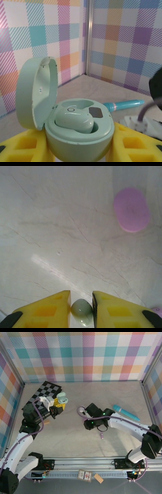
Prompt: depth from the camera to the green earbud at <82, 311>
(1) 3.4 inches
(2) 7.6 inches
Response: 1

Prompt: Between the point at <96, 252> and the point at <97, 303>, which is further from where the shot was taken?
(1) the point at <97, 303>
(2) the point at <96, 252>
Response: 2

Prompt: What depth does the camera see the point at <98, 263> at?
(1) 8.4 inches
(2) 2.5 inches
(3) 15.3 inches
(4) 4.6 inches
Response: 1

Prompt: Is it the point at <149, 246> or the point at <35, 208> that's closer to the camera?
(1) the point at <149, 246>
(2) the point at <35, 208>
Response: 1

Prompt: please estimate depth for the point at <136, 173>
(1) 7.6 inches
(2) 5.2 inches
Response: 1

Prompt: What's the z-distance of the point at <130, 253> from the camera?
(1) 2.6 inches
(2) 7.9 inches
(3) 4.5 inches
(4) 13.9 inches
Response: 2

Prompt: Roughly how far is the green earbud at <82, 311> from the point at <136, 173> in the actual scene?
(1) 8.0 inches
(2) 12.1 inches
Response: 1

